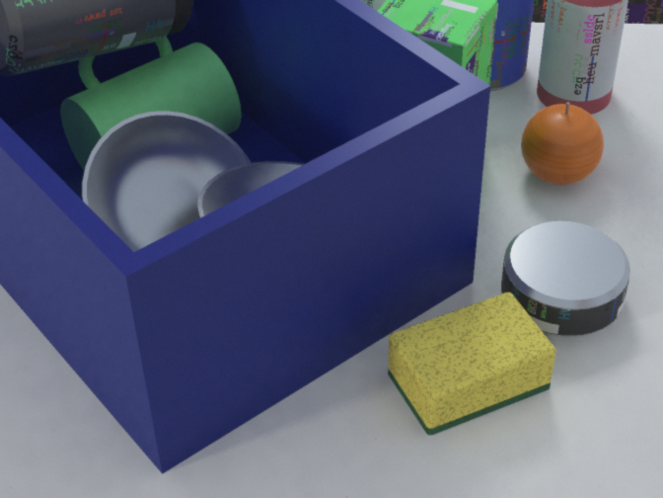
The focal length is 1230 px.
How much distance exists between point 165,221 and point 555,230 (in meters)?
0.277

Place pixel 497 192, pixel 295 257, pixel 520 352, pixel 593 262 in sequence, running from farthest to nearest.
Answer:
pixel 497 192
pixel 593 262
pixel 520 352
pixel 295 257

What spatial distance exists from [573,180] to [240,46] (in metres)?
0.277

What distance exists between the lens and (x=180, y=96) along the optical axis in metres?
0.918

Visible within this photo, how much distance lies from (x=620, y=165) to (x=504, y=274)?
181 millimetres

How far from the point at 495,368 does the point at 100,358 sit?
0.795 ft

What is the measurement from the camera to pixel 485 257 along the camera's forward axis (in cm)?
88.7

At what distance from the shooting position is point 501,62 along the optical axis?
100.9cm

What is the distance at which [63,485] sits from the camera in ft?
2.456

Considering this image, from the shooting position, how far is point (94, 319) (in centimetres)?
72.0

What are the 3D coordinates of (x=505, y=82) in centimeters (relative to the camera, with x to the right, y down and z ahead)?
(14.5, -13.9, 102.5)

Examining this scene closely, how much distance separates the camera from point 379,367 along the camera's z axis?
0.813m

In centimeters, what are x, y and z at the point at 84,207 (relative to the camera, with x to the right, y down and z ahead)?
(-13.6, -2.3, 67.6)

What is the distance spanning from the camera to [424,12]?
87.3 cm

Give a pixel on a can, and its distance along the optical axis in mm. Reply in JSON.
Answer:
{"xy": [566, 277], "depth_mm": 821}

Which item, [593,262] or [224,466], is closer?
[224,466]

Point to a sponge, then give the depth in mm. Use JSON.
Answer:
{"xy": [470, 363], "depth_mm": 763}

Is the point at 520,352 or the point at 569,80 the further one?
the point at 569,80

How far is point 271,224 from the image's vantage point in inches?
27.14
